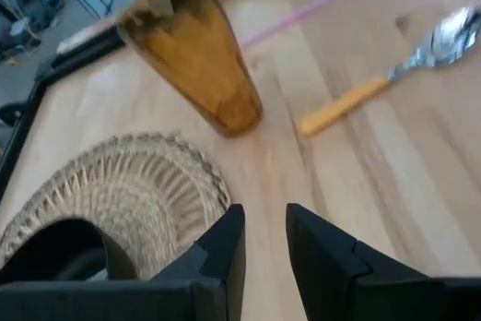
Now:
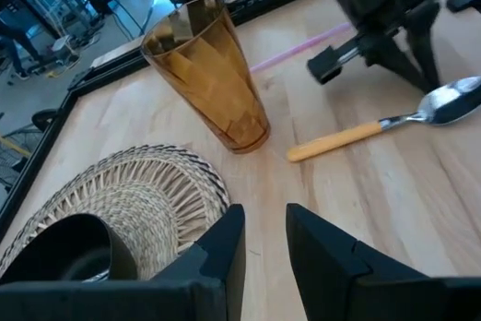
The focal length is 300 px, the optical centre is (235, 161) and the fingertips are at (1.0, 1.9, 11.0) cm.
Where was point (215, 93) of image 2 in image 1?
[202, 73]
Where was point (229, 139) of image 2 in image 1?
[221, 123]
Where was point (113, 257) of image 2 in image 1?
[109, 259]
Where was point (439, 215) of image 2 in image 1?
[451, 193]
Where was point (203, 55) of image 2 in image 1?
[188, 32]
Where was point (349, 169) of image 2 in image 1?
[351, 145]
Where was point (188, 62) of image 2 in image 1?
[172, 40]
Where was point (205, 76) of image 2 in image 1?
[190, 54]
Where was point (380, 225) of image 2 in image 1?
[390, 205]
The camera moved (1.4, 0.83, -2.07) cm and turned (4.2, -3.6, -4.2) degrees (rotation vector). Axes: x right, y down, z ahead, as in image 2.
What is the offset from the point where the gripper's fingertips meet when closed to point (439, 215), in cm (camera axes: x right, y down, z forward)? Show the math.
In image 1: (451, 193)
Lens distortion: small
With the camera's turn undone = (451, 193) rotated by (-4.2, 3.6, 4.2) degrees = (480, 235)
Disparity in x = 480 - 439 = 41 px
Pixels from centre = 480 - 235 = 245 px
Depth = (focal length · move right - pixels from centre · move ahead) / disparity = (300 · 1.4 - 245 · (-2.07)) / 41 = (420 - (-507.15)) / 41 = 927.15 / 41 = 22.6 cm
Right of the camera ≈ 15.6 cm
Down from the camera ≈ 4.1 cm
From the fingertips = (right, down, depth) - fingertips = (15.6, 4.1, 22.6) - (1.0, 1.9, 11.0) = (14.6, 2.2, 11.6) cm
If I closed now, would that point be between the fingertips? no
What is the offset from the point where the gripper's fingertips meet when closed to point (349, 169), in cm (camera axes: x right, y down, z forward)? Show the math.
In image 1: (351, 145)
Lens distortion: small
With the camera's turn undone = (351, 145) rotated by (-4.2, 3.6, 4.2) degrees = (373, 176)
Disparity in x = 373 - 349 = 24 px
Pixels from centre = 373 - 235 = 138 px
Depth = (focal length · move right - pixels from centre · move ahead) / disparity = (300 · 1.4 - 138 · (-2.07)) / 24 = (420 - (-285.66)) / 24 = 705.66 / 24 = 29.4 cm
Right of the camera ≈ 11.3 cm
Down from the camera ≈ 0.7 cm
From the fingertips = (right, down, depth) - fingertips = (11.3, 0.7, 29.4) - (1.0, 1.9, 11.0) = (10.3, -1.2, 18.4) cm
If I closed now, would that point be between the fingertips? no
